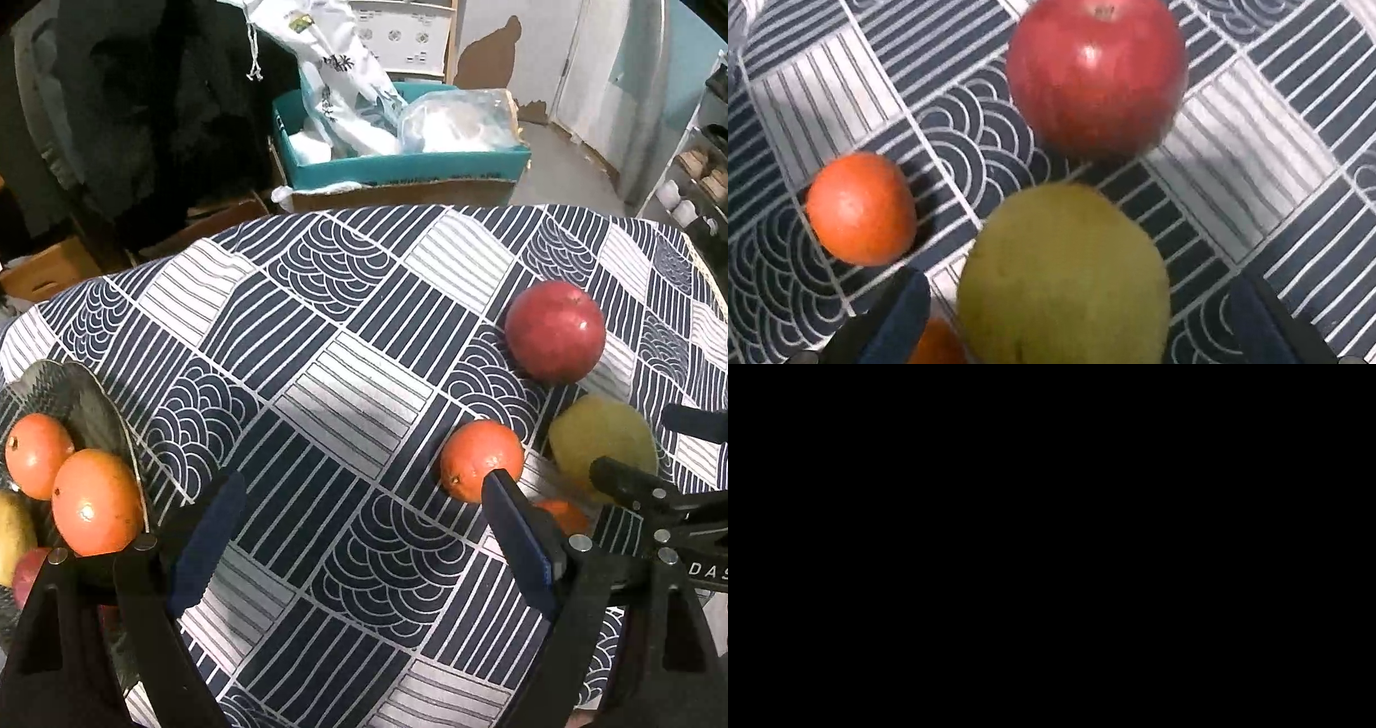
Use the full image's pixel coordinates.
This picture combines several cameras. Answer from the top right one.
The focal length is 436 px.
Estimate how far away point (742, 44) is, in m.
0.211
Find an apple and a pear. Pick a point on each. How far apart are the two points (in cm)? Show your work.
Apple: at (1095, 65), depth ≈ 13.7 cm
Pear: at (1065, 305), depth ≈ 11.0 cm
Offset across the image ≈ 6.9 cm
Depth offset = 13.7 − 11.0 = 2.7 cm
Straight-line distance = √(offset across the image² + depth offset²) = √(6.9² + 2.7²) = 7.4 cm
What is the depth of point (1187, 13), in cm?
20.4
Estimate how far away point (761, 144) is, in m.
0.189
